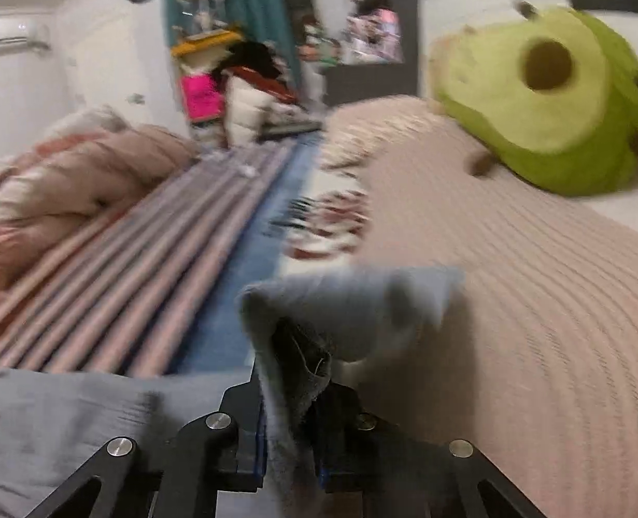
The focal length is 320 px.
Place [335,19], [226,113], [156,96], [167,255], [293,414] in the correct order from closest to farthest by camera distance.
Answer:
[293,414] < [167,255] < [226,113] < [335,19] < [156,96]

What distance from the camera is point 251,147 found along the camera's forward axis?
3.764 ft

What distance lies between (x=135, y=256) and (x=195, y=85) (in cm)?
244.3

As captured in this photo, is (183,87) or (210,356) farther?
(183,87)

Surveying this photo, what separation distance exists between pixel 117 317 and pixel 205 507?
0.390 meters

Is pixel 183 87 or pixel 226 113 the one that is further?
pixel 183 87

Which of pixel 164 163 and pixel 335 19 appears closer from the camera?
pixel 164 163

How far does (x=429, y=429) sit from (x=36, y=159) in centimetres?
103.8

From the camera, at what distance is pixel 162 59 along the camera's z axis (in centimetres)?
235.5

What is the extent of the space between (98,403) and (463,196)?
17.22 inches

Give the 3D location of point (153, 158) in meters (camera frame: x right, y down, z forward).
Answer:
(-0.508, -0.323, 0.865)

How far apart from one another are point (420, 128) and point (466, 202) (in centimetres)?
44.8

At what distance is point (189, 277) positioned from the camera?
1.370ft

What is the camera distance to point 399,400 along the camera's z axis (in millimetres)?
155

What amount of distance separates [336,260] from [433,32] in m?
1.076

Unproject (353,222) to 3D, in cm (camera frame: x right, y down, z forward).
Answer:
(5.2, -5.3, 47.1)

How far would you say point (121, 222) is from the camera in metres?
0.678

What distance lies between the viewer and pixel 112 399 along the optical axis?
0.225m

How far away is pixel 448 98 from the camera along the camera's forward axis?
1.471 feet

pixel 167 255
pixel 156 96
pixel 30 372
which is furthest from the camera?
pixel 156 96

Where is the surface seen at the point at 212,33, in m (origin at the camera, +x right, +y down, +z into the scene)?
(-0.824, -1.912, 2.065)

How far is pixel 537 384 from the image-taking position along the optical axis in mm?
125

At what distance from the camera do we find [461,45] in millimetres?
409
